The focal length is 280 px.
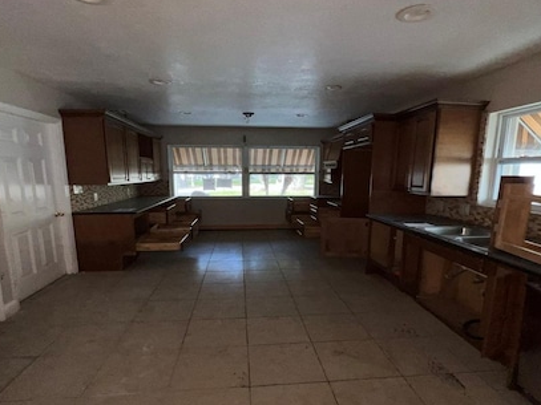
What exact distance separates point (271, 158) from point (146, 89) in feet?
11.9

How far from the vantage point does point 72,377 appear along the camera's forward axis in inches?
76.9

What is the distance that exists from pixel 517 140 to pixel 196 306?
371 cm

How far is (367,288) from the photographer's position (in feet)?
11.2

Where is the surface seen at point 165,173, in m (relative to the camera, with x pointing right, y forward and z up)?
(-2.41, 6.65, 0.66)

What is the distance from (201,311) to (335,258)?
248 centimetres

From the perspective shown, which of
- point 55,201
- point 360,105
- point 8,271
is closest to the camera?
point 8,271

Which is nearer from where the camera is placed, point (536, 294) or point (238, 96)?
point (536, 294)

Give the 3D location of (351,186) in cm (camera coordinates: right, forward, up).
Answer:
(129, 446, 24)

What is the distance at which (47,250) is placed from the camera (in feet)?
11.7

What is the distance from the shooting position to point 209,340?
2373 millimetres

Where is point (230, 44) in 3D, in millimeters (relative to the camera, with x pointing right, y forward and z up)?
(-311, 2305, 1248)

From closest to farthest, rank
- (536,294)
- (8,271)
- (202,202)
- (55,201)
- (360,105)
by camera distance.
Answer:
(536,294) < (8,271) < (55,201) < (360,105) < (202,202)

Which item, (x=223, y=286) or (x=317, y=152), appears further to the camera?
(x=317, y=152)

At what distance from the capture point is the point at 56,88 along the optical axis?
12.2 ft

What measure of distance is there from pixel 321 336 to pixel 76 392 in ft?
5.85

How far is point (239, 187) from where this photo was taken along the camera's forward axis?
688 centimetres

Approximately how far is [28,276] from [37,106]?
1946 millimetres

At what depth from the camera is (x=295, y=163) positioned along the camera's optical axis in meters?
6.96

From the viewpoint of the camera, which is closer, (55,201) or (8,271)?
(8,271)

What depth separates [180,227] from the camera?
16.5 ft

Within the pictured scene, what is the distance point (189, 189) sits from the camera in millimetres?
6858

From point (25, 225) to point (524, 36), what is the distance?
4.92 metres
